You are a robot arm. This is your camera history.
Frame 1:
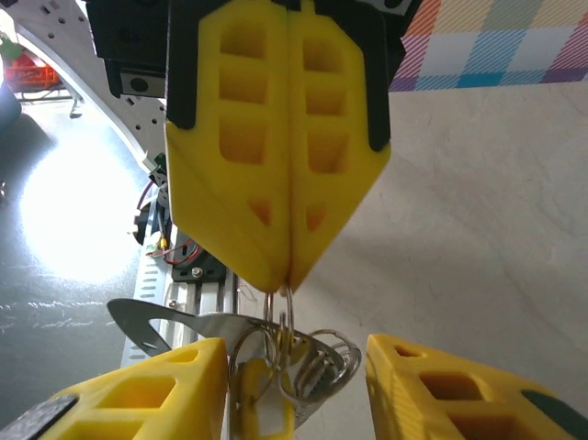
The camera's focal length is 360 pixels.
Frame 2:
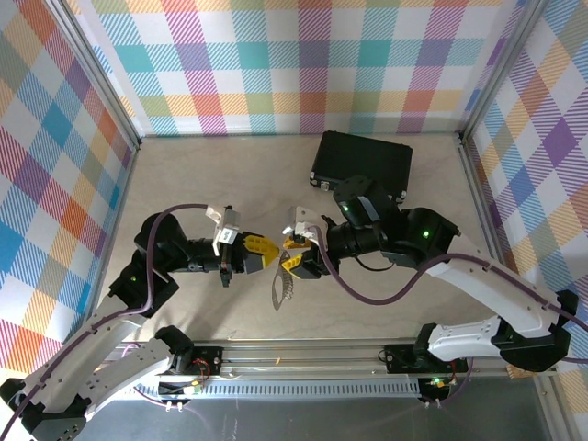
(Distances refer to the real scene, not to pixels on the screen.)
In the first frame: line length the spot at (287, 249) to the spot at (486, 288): 465 mm
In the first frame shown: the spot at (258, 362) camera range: 91 mm
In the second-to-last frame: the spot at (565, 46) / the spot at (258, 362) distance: 868 mm
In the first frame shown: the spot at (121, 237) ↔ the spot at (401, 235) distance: 398 mm
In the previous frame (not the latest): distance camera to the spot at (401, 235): 505 mm
